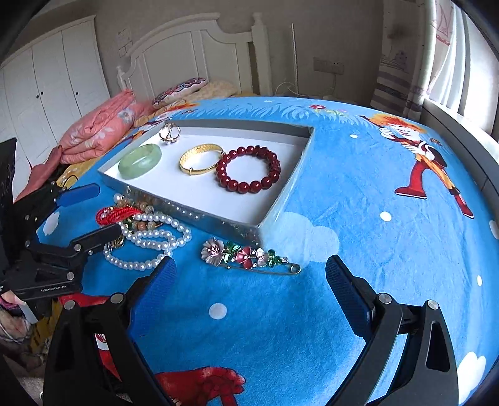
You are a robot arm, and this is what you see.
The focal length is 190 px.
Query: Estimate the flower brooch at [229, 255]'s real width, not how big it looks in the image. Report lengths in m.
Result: roughly 0.017 m
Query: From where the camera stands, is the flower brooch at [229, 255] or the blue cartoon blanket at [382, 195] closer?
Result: the flower brooch
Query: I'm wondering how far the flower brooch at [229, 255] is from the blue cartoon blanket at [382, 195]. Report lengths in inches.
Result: roughly 6.6 in
